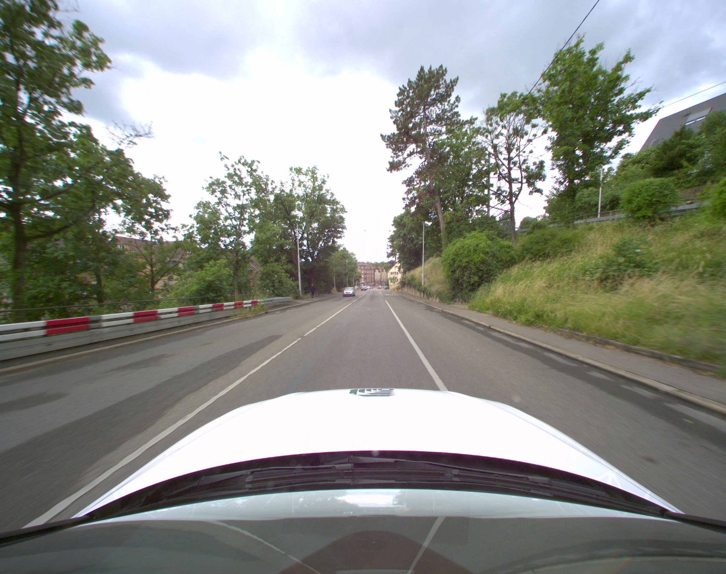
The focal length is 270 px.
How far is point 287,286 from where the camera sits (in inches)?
1027

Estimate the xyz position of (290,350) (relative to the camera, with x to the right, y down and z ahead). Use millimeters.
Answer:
(-1849, 1512, 6428)

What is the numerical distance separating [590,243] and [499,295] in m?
9.95

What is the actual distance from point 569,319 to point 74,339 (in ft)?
42.3

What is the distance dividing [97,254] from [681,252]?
30.8 m

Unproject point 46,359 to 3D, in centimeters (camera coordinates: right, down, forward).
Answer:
(-663, 151, 561)

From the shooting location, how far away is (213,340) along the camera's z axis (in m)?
8.00

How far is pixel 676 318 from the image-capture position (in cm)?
614

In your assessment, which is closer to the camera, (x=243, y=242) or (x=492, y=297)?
(x=492, y=297)

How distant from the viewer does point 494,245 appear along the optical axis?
20104 mm

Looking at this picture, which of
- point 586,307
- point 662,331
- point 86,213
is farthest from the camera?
point 86,213

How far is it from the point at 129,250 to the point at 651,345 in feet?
106

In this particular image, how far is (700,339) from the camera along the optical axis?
15.6 feet

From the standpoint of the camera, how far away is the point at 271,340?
25.8 ft

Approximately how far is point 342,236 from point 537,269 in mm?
28211

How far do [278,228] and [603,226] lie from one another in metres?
25.0

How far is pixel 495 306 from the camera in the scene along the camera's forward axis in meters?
12.5

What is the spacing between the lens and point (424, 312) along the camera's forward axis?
15621 millimetres

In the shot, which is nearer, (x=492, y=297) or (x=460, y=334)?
(x=460, y=334)

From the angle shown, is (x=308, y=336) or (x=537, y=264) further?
(x=537, y=264)

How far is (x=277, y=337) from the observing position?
26.5 ft

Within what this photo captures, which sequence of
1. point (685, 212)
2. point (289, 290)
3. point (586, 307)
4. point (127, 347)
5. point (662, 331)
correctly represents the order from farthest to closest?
point (289, 290) > point (685, 212) > point (586, 307) > point (127, 347) > point (662, 331)

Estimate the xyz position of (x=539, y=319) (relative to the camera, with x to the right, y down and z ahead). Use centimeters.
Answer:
(588, 114, 931)
